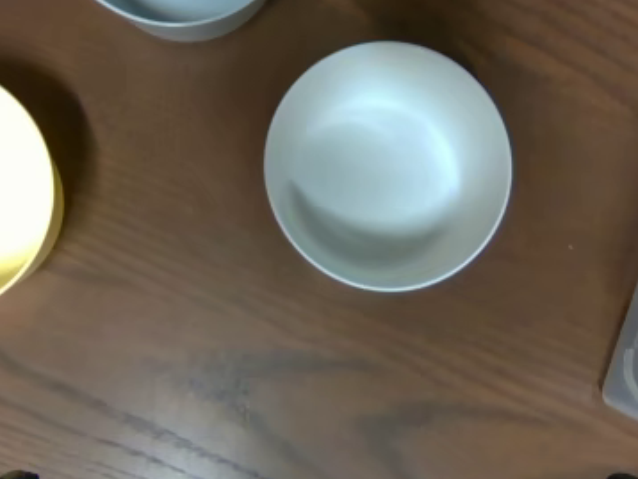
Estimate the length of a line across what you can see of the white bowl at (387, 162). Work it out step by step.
Physical span ≈ 12.0 cm
Edges: (266, 167), (510, 167)
Span in pixels = 510 - 266 = 244 px
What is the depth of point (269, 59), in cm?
31.9
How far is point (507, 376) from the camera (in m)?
0.327
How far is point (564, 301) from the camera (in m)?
0.329
